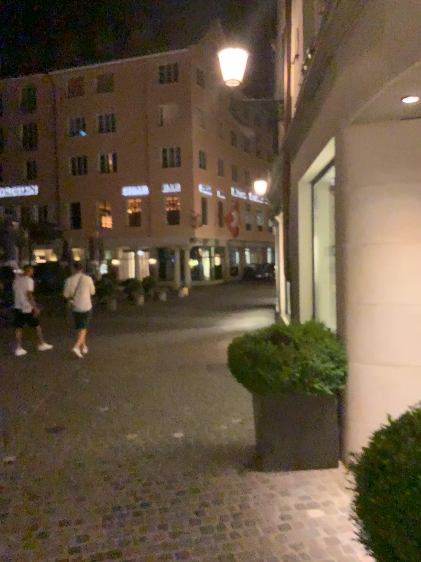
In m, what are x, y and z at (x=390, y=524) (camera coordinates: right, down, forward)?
(0.51, 0.71, 1.34)

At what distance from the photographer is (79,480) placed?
3676 millimetres

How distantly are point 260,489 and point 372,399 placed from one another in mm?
1092

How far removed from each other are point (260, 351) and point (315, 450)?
893 millimetres

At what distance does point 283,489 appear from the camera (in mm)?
3357

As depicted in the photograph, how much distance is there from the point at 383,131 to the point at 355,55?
25.2 inches

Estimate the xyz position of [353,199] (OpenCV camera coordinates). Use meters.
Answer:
(1.10, -0.57, 3.62)

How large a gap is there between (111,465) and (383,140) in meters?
3.37

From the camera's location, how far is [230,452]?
13.3 feet

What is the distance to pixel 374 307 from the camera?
3.62 metres

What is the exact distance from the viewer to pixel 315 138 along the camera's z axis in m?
4.50

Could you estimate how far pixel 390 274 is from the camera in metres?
3.56

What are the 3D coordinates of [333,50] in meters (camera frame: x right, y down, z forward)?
(0.96, -1.73, 3.65)

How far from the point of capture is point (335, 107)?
364 cm

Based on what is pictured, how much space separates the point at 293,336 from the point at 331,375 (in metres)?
0.41

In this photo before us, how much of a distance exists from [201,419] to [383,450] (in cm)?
368

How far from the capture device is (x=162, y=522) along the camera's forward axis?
3.04 m

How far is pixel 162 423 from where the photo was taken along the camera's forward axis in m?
4.88
